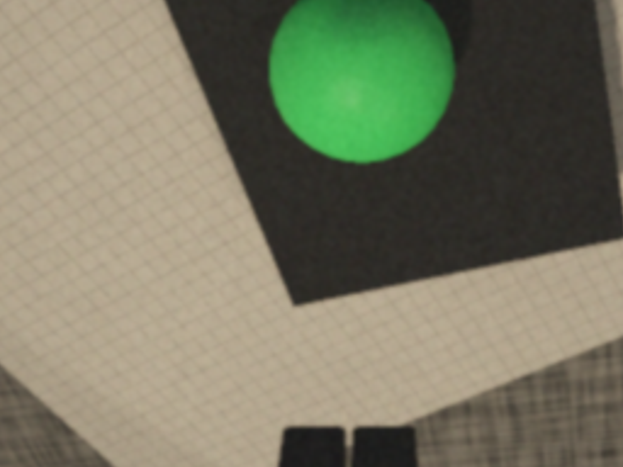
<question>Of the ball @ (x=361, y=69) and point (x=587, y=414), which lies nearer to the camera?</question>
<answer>the ball @ (x=361, y=69)</answer>
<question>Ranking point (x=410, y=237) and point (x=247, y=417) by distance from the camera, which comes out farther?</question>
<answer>point (x=247, y=417)</answer>
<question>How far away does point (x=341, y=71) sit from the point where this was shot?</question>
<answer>roughly 8.1in</answer>
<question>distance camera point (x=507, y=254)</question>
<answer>roughly 11.8in</answer>
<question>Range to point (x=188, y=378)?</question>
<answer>roughly 16.6in</answer>
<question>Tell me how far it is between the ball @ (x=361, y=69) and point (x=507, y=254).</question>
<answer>roughly 5.0in</answer>
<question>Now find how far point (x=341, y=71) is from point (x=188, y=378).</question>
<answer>roughly 10.2in</answer>
